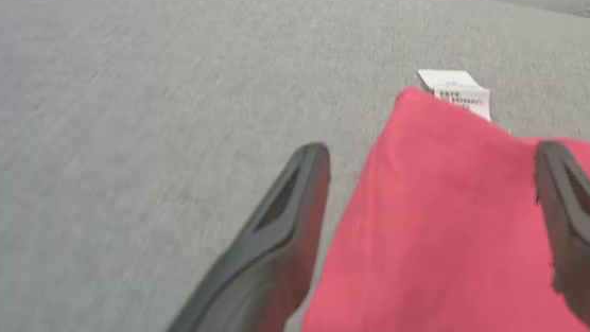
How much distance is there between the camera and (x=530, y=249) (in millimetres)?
162

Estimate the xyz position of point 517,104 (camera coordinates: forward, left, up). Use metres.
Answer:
(0.220, -0.099, 0.027)

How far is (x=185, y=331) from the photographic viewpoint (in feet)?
0.237

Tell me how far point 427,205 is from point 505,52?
0.459ft

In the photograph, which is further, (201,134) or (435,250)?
(201,134)

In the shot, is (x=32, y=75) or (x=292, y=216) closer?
(x=292, y=216)

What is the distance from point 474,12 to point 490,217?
18.8 centimetres

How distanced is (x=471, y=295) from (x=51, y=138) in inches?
6.13

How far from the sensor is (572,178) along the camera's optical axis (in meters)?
0.087

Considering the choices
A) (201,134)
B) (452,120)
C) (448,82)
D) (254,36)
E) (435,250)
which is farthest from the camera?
(254,36)

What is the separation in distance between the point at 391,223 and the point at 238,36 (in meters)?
0.142

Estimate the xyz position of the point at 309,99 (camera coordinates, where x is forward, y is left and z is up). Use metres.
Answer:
(0.224, -0.006, 0.028)

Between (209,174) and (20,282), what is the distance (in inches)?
2.34

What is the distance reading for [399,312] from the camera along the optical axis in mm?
145

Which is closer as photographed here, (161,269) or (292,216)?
(292,216)

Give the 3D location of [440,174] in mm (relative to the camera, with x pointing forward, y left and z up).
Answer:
(171, -48, -3)

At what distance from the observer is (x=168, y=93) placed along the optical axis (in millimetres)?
227

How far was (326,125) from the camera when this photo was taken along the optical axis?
211mm

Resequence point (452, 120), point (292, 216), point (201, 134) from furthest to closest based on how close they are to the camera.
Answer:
point (201, 134) → point (452, 120) → point (292, 216)

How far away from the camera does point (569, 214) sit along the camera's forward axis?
79 mm

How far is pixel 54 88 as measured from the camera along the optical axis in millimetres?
232

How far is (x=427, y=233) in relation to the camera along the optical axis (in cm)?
16.0

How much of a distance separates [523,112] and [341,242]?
109 millimetres
